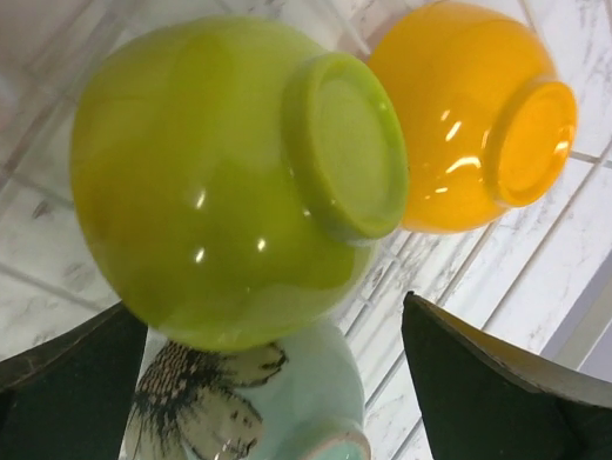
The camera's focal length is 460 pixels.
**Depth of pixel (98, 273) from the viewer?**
18.9 centimeters

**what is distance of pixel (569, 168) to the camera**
37.5 centimeters

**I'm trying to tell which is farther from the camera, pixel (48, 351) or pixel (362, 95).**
Pixel (362, 95)

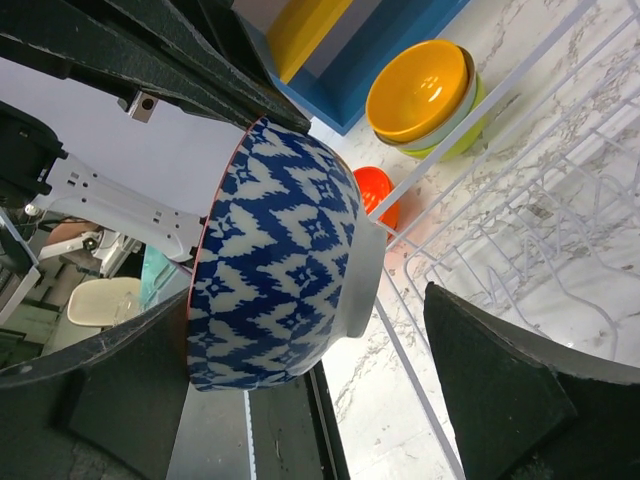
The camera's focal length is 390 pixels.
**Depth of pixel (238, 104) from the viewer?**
14.4 centimeters

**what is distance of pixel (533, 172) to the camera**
37.2 centimeters

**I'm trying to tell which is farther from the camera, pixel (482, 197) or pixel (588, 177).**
Pixel (482, 197)

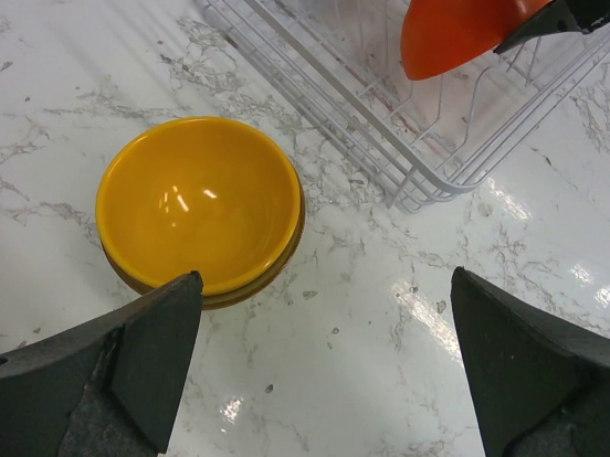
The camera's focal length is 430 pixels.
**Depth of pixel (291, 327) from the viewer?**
32.5 centimeters

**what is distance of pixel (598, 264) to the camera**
35.1 centimeters

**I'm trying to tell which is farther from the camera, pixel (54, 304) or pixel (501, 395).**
Pixel (54, 304)

